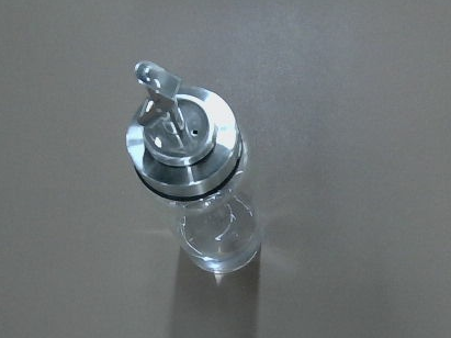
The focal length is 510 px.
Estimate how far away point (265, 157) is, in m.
0.404
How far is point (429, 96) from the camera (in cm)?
41.3
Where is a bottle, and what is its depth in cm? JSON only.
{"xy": [187, 145], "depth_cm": 22.2}
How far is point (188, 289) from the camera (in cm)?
37.6
